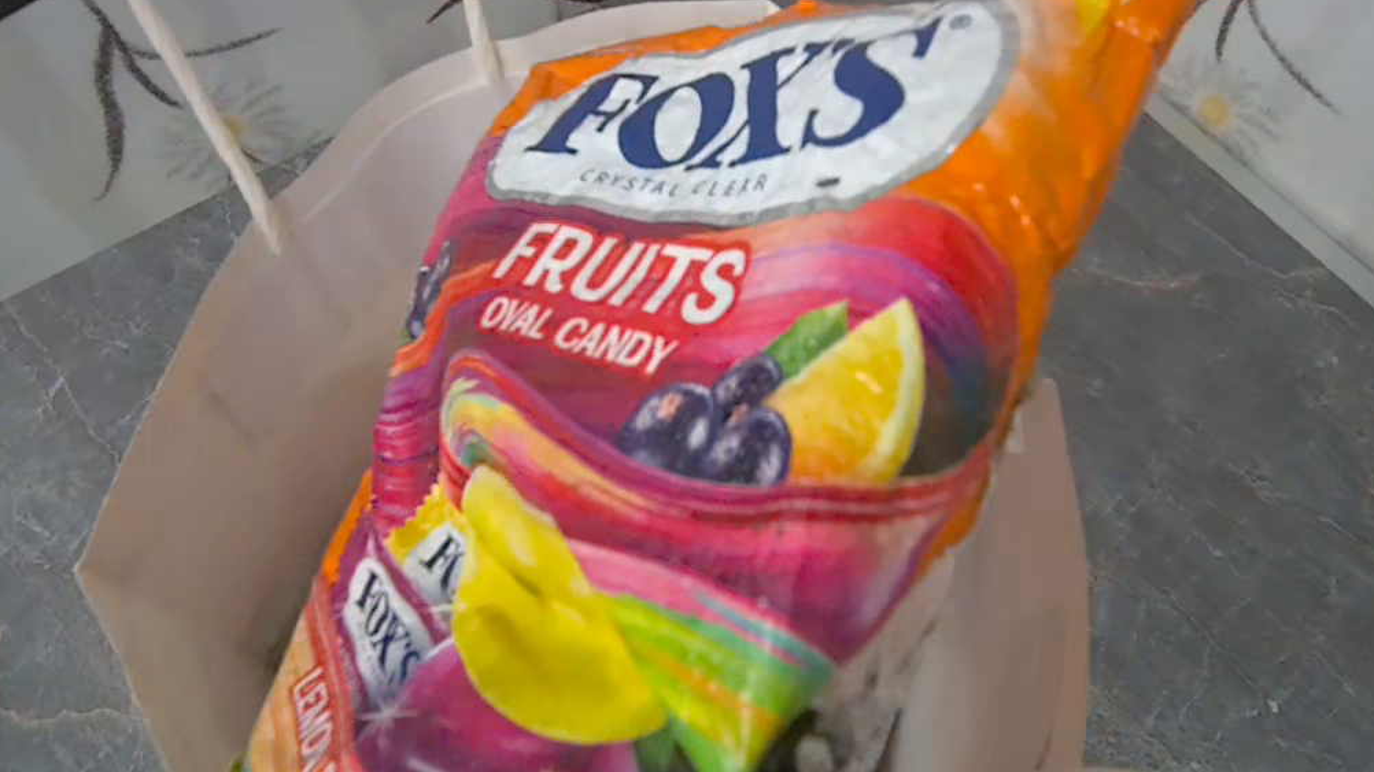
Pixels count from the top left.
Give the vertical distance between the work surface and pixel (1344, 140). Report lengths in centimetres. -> about 3.0 cm
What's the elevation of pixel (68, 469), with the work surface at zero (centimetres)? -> about 0.0 cm
